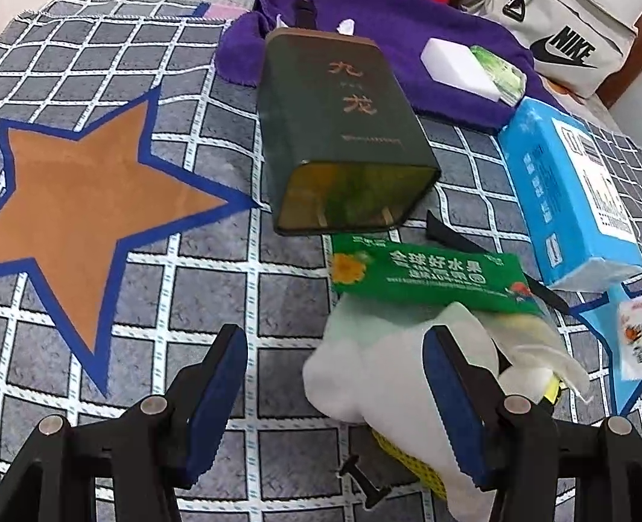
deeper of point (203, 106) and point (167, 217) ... Point (203, 106)
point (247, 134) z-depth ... 9.2 inches
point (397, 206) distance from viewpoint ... 7.9 inches
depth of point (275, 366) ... 6.7 inches
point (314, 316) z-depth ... 7.4 inches
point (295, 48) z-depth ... 7.6 inches
